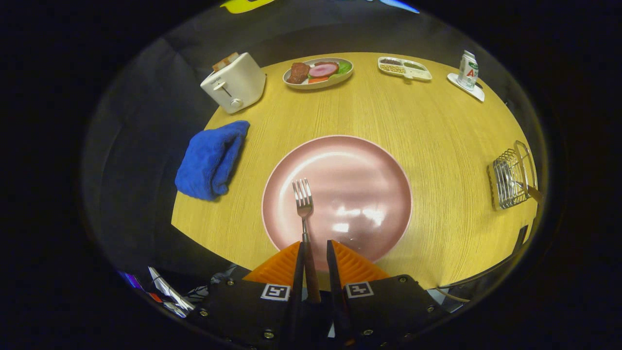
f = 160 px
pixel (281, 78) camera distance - 15 inches
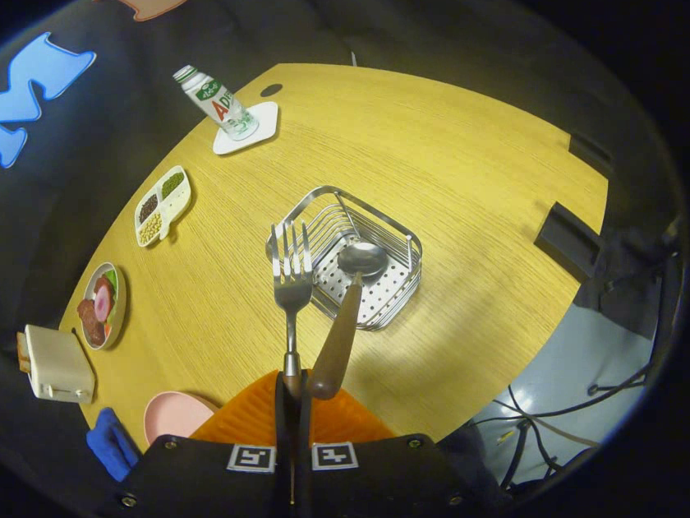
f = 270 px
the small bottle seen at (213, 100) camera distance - 13 inches
